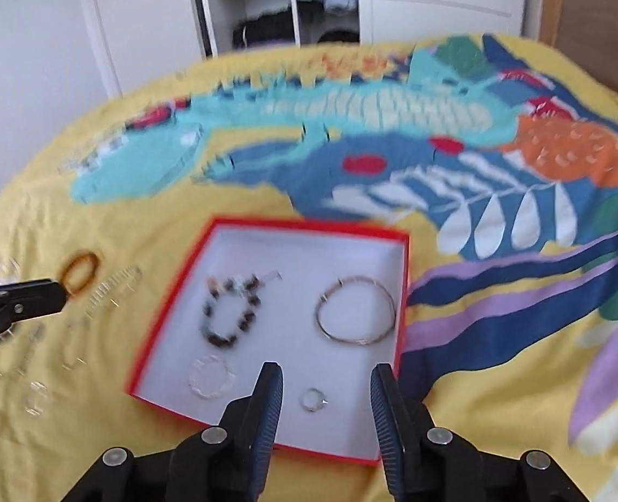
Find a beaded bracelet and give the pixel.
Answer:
(232, 313)

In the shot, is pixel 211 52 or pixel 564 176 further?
pixel 211 52

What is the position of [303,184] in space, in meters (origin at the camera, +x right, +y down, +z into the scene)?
(-0.008, -0.086, 0.427)

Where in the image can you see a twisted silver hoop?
(211, 378)

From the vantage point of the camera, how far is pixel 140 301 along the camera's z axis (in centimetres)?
33.1

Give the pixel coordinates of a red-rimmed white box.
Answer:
(397, 291)

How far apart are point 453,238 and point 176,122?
2.076ft

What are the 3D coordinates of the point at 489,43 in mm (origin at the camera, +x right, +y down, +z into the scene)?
(486, -601, 701)

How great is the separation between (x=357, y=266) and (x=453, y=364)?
13.6 cm

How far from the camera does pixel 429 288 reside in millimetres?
291

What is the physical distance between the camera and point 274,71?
855 millimetres

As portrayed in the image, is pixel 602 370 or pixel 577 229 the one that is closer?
pixel 602 370

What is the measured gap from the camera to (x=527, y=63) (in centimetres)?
60.0

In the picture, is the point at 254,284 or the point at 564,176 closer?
the point at 254,284

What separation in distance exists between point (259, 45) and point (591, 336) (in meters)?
1.715

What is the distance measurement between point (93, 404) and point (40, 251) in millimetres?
348

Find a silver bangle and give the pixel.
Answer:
(355, 316)

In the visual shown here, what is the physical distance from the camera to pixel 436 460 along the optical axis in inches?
2.45

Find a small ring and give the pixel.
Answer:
(313, 399)

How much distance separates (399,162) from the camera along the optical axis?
1.457 feet

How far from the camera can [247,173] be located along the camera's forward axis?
46.8cm

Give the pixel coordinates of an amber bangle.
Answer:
(79, 266)

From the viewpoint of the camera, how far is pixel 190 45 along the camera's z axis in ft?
5.433
